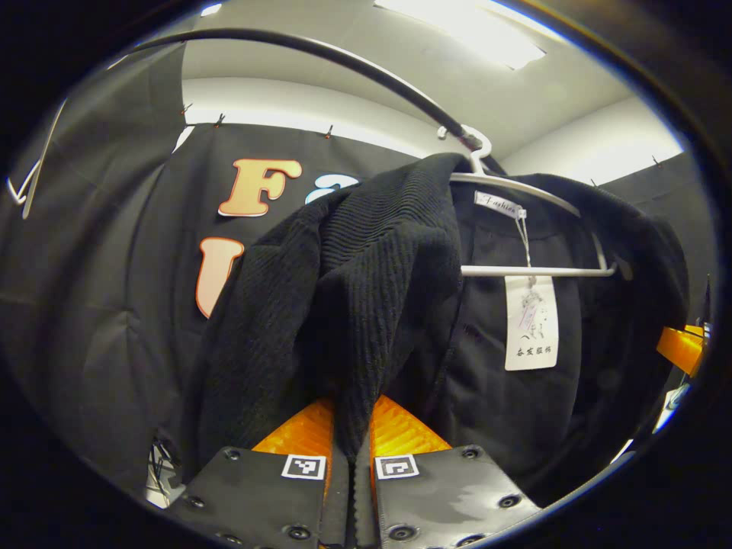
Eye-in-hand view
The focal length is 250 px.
Find the distance between the point at (334, 332) and the camera.
1: 62 millimetres 2: 131 millimetres
Answer:
2: 131 millimetres
What's nearer the camera in this picture, the black knitted jacket at (354, 306) or the paper tag at (531, 324)?
1: the black knitted jacket 2: the paper tag
Answer:
1: the black knitted jacket
is the point at (413, 198) closer than 300 millimetres to the camera
1: No 2: Yes
Answer:
2: Yes
How far off is the point at (271, 173) from whoever took this picture?
1: 803 millimetres 2: 1375 millimetres
Answer:
1: 803 millimetres
